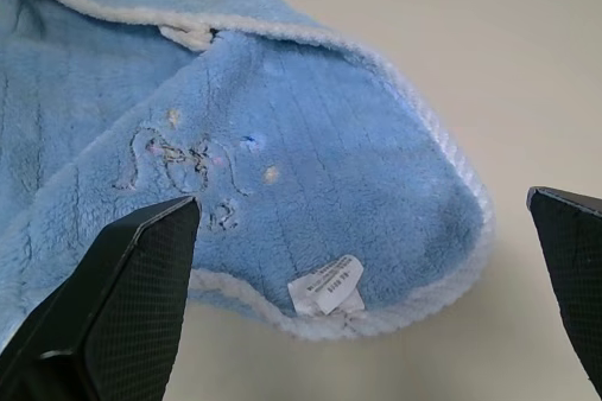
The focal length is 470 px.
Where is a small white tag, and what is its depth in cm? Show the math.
Position in the image: (323, 291)
Endpoints: (289, 289), (356, 282)
Span in the image = sqrt((356 - 289)**2 + (289 - 282)**2) = 67 px
Real span ~ 2.2 cm
Depth = focal length * real span / span in the image = 470 * 2.2 / 67 = 15.4 cm
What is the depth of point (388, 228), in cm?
17.1
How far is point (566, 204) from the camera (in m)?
0.088
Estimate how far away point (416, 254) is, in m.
0.167
